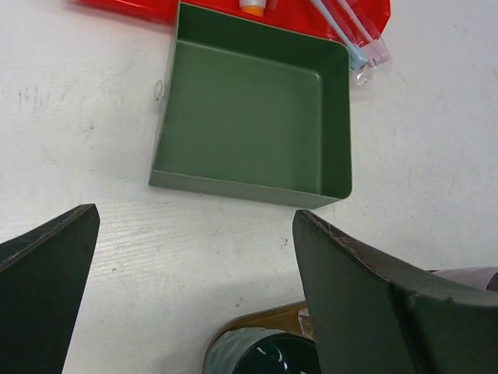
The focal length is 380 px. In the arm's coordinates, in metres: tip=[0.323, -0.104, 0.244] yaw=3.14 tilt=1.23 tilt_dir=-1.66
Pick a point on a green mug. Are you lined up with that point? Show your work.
Green mug: at (251, 362)
Going straight down, the gripper lands at: (147, 265)
Gap right in the picture: about 0.076 m
Gap up in the picture: about -0.075 m
Picture right, in the arm's axes = (cos(yaw), sin(yaw)) = (cos(3.14), sin(3.14)) = (-1.000, 0.002)
Picture up, in the arm's axes = (-sin(yaw), cos(yaw)) = (-0.002, -1.000)
Move = gap right * picture right + gap up * picture up = 0.076 * (-1.000, 0.002) + (-0.075) * (-0.002, -1.000) = (-0.076, 0.075) m
Goal = tip + move = (0.323, -0.104) + (-0.076, 0.075) = (0.247, -0.029) m
Distance to move = sqrt((-0.076)^2 + 0.075^2) = 0.107 m
Lined up (within 0.02 m)? 0.107 >= 0.02, so no
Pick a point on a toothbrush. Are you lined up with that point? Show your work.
Toothbrush: at (357, 58)
Going straight down, the gripper lands at: (147, 265)
Gap right in the picture: about 0.213 m
Gap up in the picture: about 0.223 m
Picture right, in the arm's axes = (cos(yaw), sin(yaw)) = (cos(3.14), sin(3.14)) = (-1.000, 0.002)
Picture up, in the arm's axes = (-sin(yaw), cos(yaw)) = (-0.002, -1.000)
Move = gap right * picture right + gap up * picture up = 0.213 * (-1.000, 0.002) + 0.223 * (-0.002, -1.000) = (-0.213, -0.223) m
Goal = tip + move = (0.323, -0.104) + (-0.213, -0.223) = (0.110, -0.327) m
Distance to move = sqrt((-0.213)^2 + (-0.223)^2) = 0.308 m
Lined up (within 0.02 m)? 0.308 >= 0.02, so no
